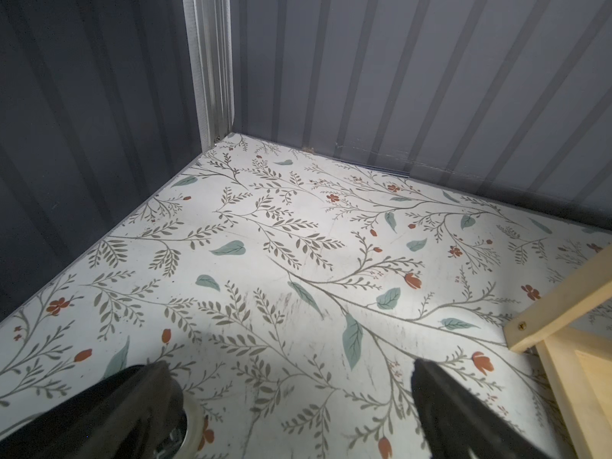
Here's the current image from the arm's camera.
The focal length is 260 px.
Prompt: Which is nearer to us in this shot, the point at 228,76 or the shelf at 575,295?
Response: The shelf at 575,295

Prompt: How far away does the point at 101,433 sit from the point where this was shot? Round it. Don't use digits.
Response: Six centimetres

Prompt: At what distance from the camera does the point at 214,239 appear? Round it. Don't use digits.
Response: Twenty-four centimetres

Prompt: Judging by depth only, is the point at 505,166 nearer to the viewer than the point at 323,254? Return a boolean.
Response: False

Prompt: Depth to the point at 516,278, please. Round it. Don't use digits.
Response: Twenty-seven centimetres

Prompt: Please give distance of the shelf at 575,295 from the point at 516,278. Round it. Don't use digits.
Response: Ten centimetres

